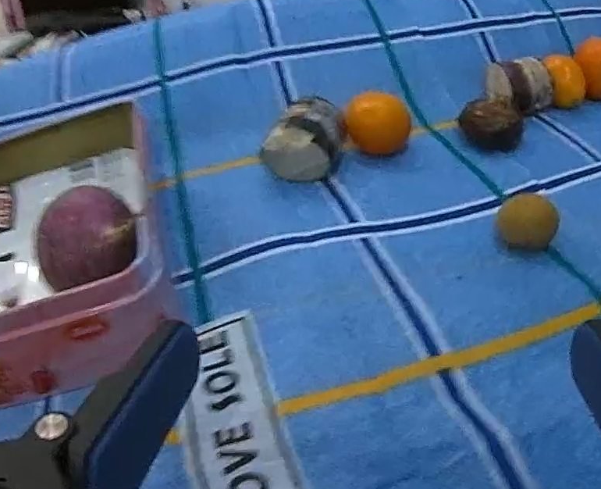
Query: When you look at this picture and think about how far things are from the camera, which would you say is nearer, point (138, 112) or point (66, 16)?
Result: point (138, 112)
Query: Is the separation between point (400, 128) and the camera under 0.38 metres?
Result: Yep
Query: Let me know the depth of the pink tin at (8, 353). Give it in m.
Result: 0.158
Query: Report the depth value at the purple fruit at (86, 236). Give it in m.
Result: 0.180
Query: Please report the distance between the lens and point (122, 344). Give it in m.
Result: 0.174
Query: I need to know which of point (168, 461) and point (368, 326) is farther from the camera.
Result: point (368, 326)
